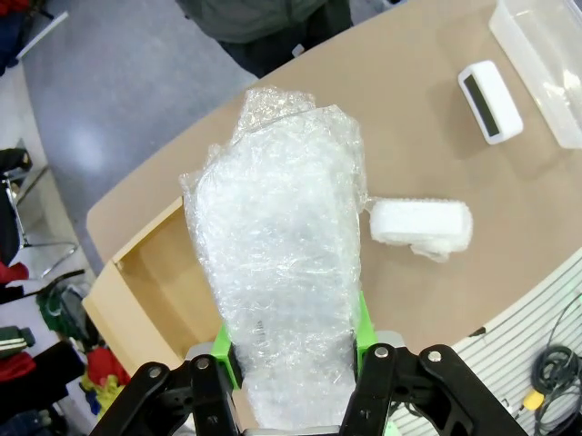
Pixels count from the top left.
nearer the camera? point x=327, y=27 or the cardboard box located at x=164, y=282
(A) the cardboard box located at x=164, y=282
(B) point x=327, y=27
-> A
Measure how far the held wrapped clock located at x=283, y=272 and the cardboard box located at x=164, y=282 are from each other.
(A) 20.5 centimeters
(B) 55.3 centimeters
(C) 33.7 centimeters
(D) 90.8 centimeters
-> B
What's the camera depth reading for point x=160, y=14?
(A) 80.5 centimeters
(B) 151.3 centimeters
(C) 42.8 centimeters
(D) 284.4 centimeters
-> B
